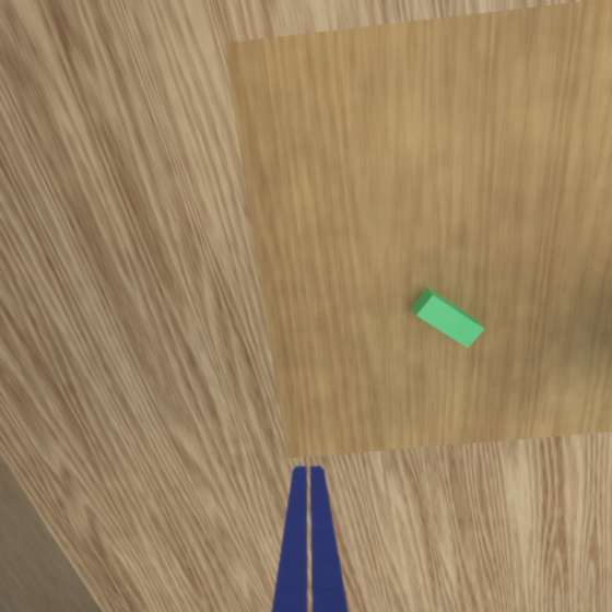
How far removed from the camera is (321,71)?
293 millimetres

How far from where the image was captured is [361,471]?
1.399 feet

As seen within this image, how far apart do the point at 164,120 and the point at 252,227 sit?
0.089 metres

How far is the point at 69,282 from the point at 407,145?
0.262m

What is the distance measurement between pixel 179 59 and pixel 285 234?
128mm

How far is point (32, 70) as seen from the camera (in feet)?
0.960

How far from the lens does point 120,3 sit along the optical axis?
0.278 m

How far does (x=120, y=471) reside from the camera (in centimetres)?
42.5

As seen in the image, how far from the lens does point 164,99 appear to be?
30.0 cm

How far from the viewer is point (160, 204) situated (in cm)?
32.7

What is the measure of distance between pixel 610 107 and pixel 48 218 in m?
0.383

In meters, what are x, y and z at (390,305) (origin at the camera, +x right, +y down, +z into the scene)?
(0.065, 0.000, 0.358)

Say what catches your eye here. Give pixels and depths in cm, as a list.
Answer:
- block (447,317): 34.6 cm

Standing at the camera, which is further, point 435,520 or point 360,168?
point 435,520

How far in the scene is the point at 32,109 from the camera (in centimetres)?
30.2

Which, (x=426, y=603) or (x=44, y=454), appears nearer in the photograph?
(x=44, y=454)

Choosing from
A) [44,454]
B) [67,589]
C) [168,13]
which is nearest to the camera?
[168,13]

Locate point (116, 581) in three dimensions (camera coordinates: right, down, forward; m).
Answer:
(-0.196, 0.285, 0.486)
